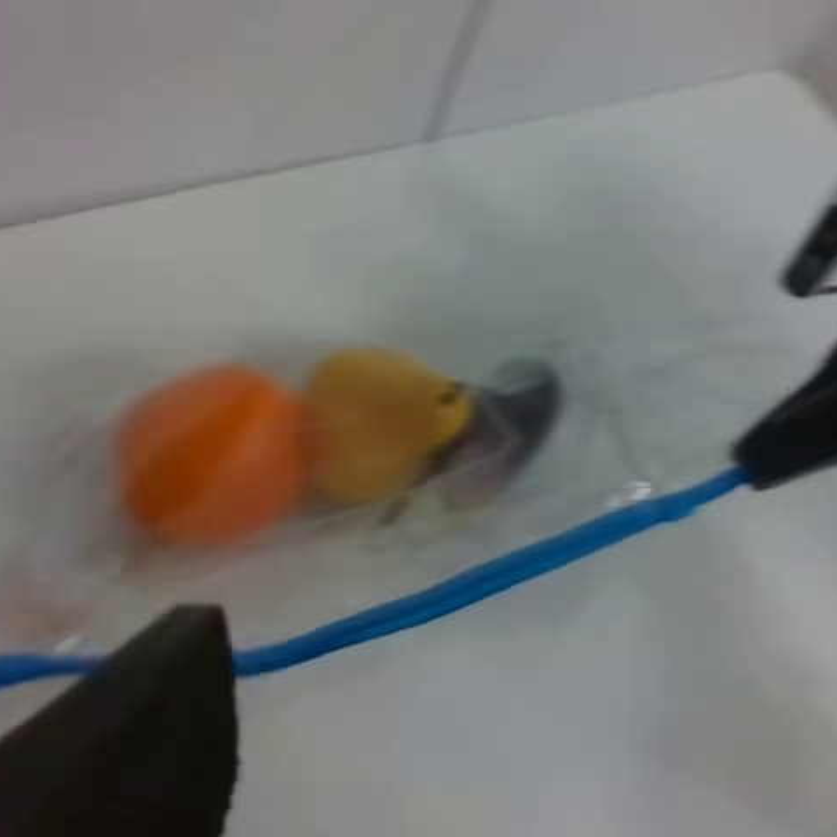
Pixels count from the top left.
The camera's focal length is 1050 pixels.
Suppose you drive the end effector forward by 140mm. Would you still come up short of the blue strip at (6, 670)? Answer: Yes
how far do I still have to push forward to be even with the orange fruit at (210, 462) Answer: 0.302m
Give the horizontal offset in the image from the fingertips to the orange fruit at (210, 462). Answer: Left 0.132m
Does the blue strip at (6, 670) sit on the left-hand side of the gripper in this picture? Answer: Yes
